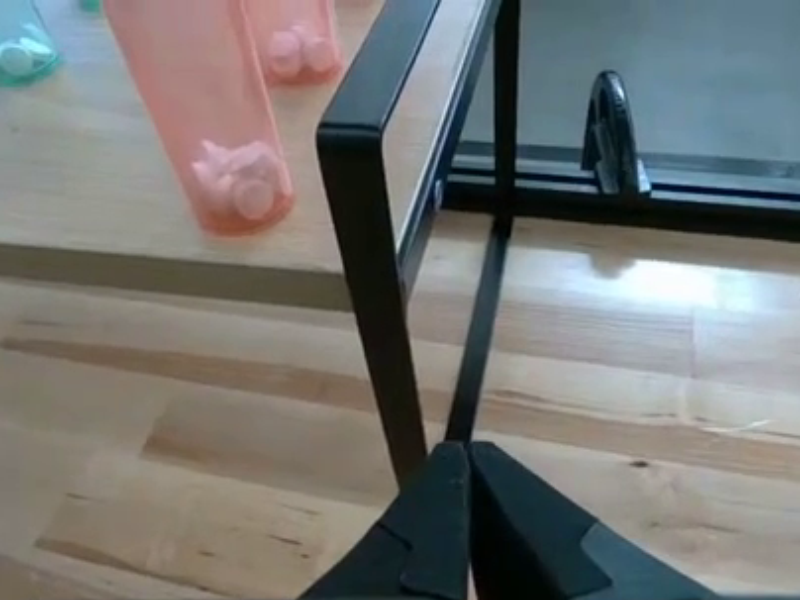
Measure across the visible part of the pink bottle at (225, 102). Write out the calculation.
Physical size ≈ 2.3 cm
Endpoints: (154, 123), (265, 92)
Size in the image = √((265 − 154)² + (123 − 92)²) = 115 px
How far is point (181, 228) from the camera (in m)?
0.139
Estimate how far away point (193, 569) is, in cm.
24.9
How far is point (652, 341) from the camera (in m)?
0.306
